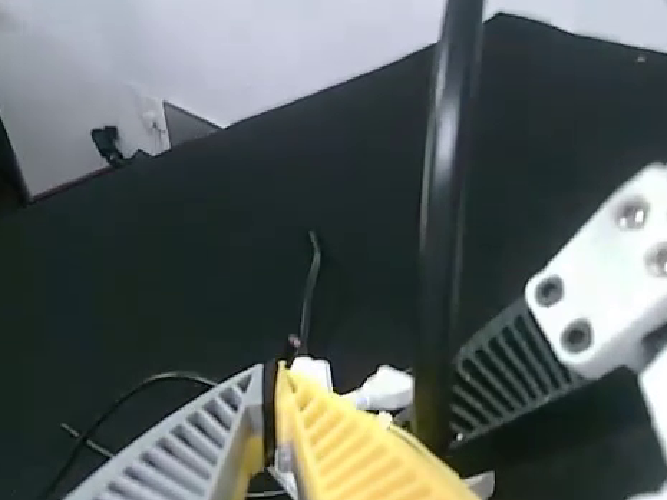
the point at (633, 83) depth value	57 cm
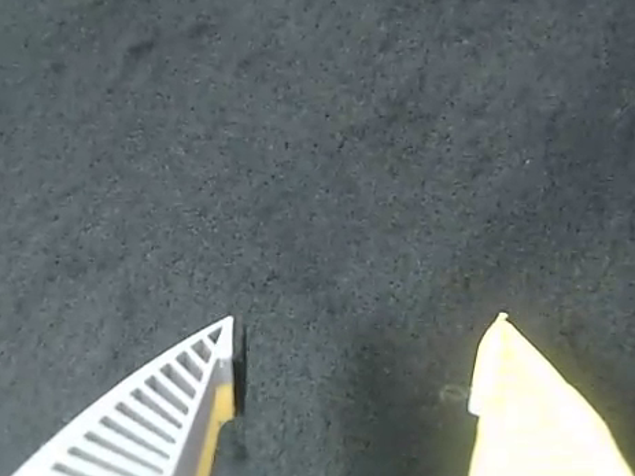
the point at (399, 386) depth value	16 cm
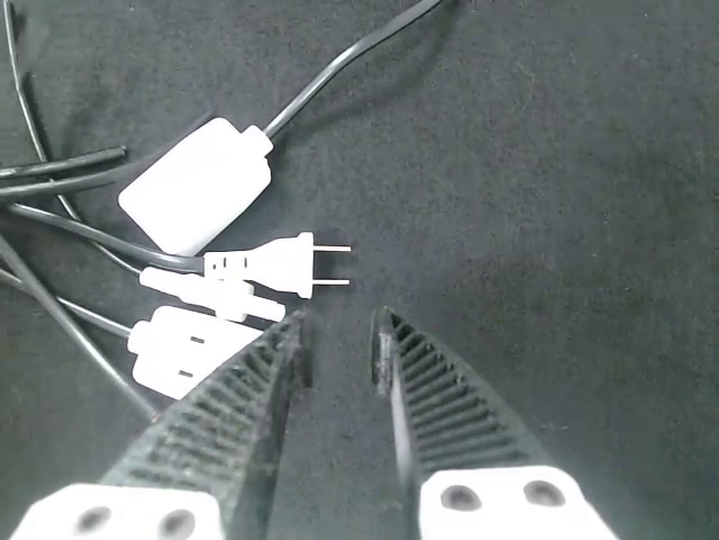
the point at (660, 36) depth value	22 cm
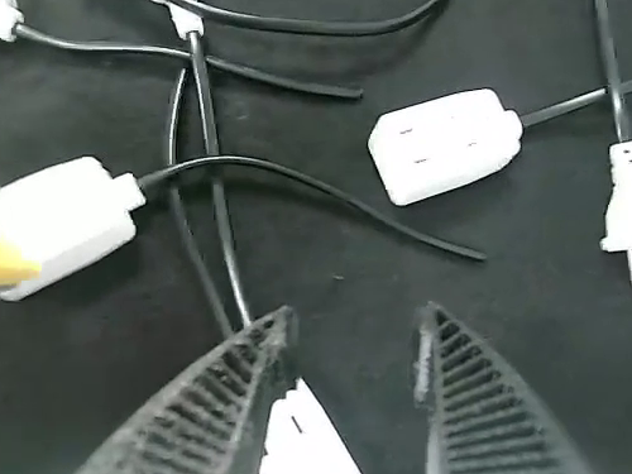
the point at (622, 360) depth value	20 cm
